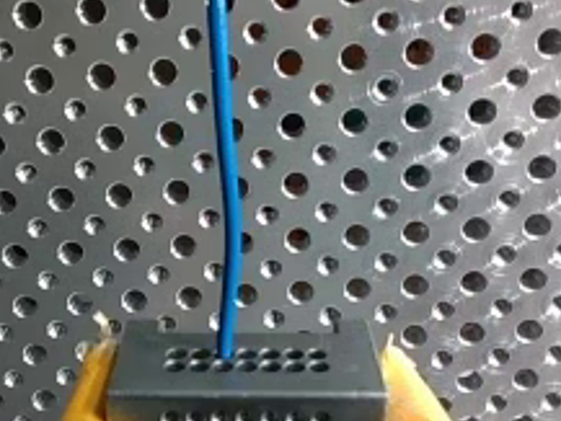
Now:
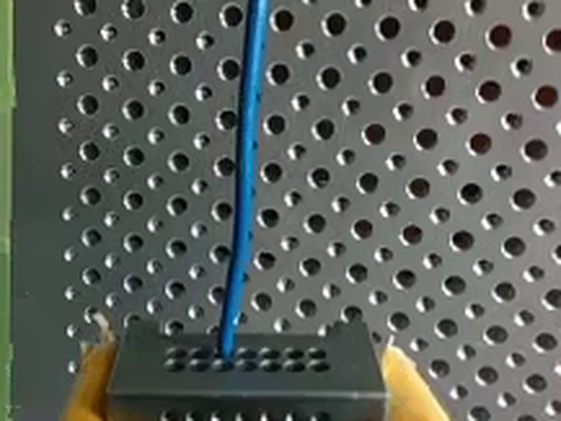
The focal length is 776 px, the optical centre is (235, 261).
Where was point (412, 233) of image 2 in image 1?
[180, 190]
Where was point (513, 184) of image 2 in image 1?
[277, 109]
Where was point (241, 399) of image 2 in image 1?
moved
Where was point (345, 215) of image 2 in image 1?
[94, 182]
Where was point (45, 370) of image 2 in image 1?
out of view
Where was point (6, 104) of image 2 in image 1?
out of view
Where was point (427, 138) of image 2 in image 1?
[167, 70]
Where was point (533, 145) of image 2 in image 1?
[290, 58]
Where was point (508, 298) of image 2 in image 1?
[306, 246]
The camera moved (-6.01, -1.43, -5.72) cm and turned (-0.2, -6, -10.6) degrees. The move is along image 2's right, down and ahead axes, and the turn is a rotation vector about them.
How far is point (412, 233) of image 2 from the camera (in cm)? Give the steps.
Match in image 1: (180, 190)
Lens distortion: small
Corrected for the turn = (180, 190) rotated by (0.2, 6, 10.6) degrees = (275, 186)
Shift in x = 275 - 412 = -137 px
Pixels from centre = 275 - 235 = 40 px
Depth = (focal length * move right - pixels from centre * move ahead) / shift = (776 * (-6.01) - 40 * (-5.72)) / (-137) = (-4663.76 - (-228.8)) / (-137) = -4434.96 / (-137) = 32.4 cm
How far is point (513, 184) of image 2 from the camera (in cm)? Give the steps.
Match in image 1: (277, 109)
Lens distortion: small
Corrected for the turn = (277, 109) rotated by (0.2, 6, 10.6) degrees = (387, 122)
Shift in x = 387 - 513 = -126 px
Pixels from centre = 387 - 235 = 152 px
Depth = (focal length * move right - pixels from centre * move ahead) / shift = (776 * (-6.01) - 152 * (-5.72)) / (-126) = (-4663.76 - (-869.44)) / (-126) = -3794.32 / (-126) = 30.1 cm
